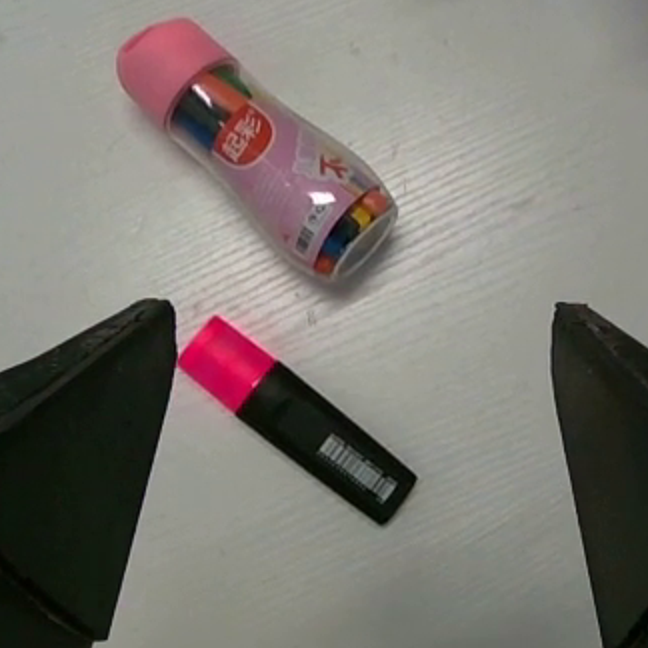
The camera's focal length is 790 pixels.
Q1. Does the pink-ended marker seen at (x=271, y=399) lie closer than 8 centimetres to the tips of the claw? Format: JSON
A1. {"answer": false}

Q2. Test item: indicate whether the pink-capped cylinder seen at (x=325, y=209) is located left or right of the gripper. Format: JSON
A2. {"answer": "left"}

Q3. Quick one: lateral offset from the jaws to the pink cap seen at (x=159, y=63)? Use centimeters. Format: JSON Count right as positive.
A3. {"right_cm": -8.7}

